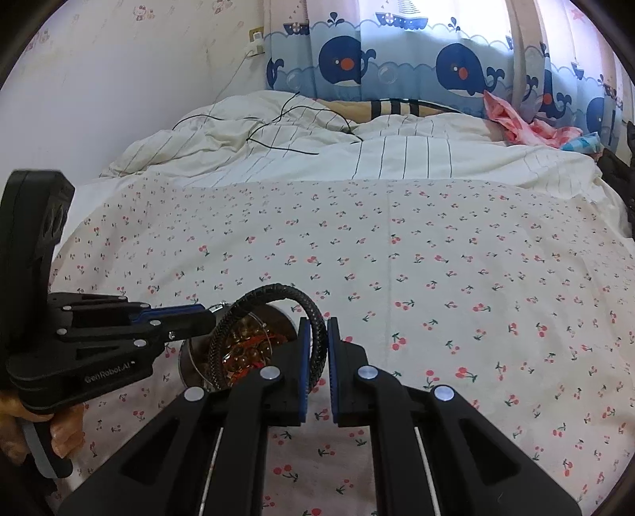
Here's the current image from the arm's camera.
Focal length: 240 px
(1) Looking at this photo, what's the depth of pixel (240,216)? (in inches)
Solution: Around 15.4 in.
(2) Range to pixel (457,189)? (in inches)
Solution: It's roughly 14.6 in from the lens.
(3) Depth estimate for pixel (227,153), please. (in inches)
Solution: Roughly 27.2 in from the viewpoint.
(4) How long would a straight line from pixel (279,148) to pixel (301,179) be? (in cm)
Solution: Just about 21.5 cm.
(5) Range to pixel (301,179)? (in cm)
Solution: The depth is 51.1 cm.
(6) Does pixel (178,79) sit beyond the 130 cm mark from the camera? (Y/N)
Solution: N
